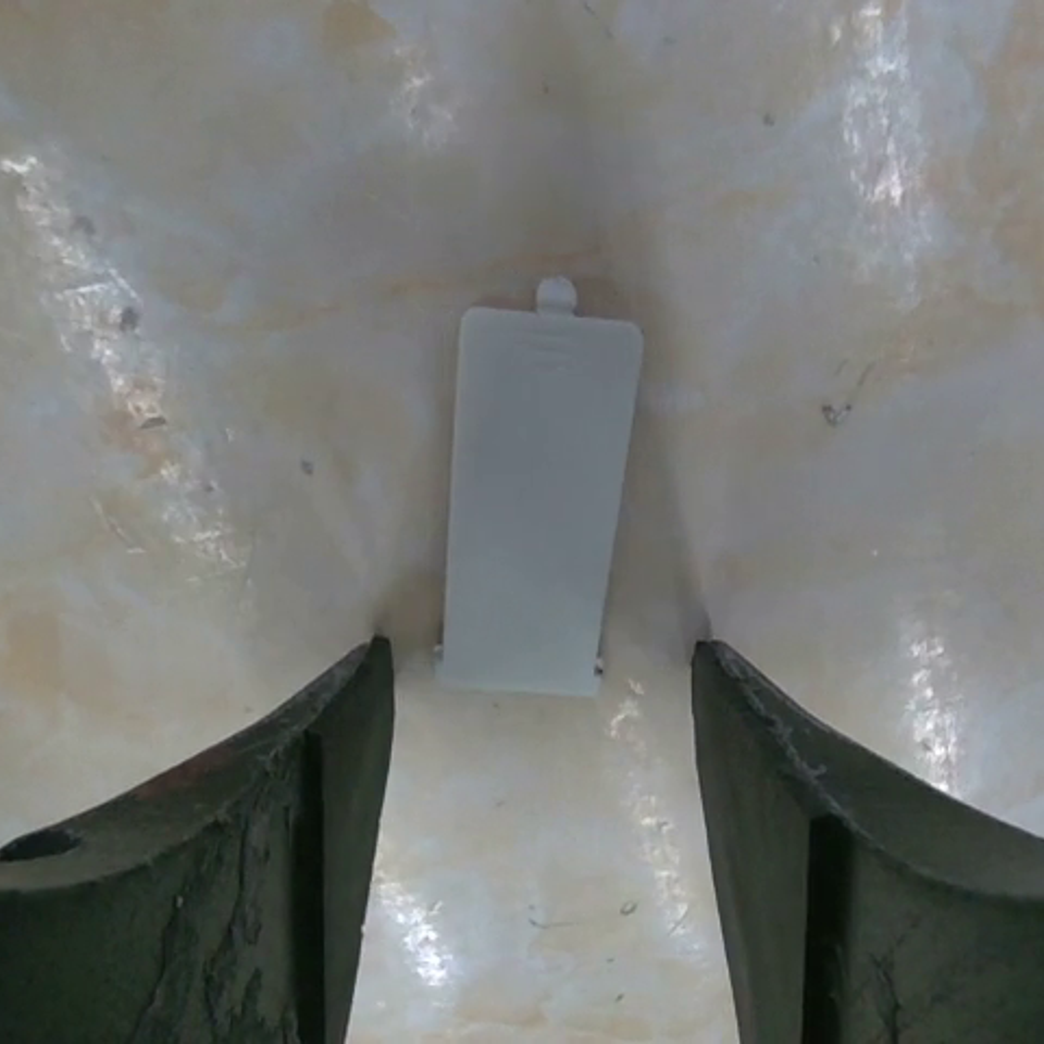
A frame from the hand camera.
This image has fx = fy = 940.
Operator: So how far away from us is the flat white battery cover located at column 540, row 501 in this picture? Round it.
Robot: About 14 centimetres
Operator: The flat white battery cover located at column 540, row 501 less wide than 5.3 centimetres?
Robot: Yes
